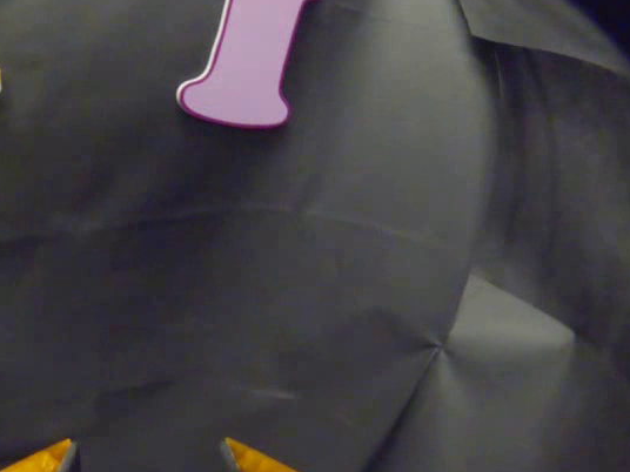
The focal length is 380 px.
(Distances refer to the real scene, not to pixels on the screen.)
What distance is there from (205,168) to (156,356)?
12.27 inches

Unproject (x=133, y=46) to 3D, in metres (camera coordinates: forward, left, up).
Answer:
(0.307, 0.151, 0.230)

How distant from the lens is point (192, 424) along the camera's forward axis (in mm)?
558

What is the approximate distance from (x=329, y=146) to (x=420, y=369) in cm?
40.7

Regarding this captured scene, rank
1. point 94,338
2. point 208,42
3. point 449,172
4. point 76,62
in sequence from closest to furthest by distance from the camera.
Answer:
1. point 76,62
2. point 208,42
3. point 94,338
4. point 449,172

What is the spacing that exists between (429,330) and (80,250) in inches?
19.88

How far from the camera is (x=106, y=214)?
366 millimetres

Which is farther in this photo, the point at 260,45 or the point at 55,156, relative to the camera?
the point at 260,45

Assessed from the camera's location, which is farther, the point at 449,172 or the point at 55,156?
the point at 449,172

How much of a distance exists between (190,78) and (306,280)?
0.320 metres

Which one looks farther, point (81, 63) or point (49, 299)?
point (49, 299)

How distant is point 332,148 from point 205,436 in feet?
1.916

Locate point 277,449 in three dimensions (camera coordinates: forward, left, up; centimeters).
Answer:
(59.9, 3.5, -44.3)

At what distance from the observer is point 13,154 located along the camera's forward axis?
28.5 cm

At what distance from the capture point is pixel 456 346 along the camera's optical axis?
541 millimetres

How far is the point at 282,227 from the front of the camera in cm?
47.4

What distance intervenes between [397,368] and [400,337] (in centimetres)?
6.4

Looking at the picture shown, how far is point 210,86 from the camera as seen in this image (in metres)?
0.366

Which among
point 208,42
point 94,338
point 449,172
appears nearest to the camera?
point 208,42

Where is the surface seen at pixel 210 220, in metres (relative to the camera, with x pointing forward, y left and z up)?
(0.434, 0.121, 0.022)

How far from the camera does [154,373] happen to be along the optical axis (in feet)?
1.607

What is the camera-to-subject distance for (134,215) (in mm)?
384

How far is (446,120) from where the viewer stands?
467mm
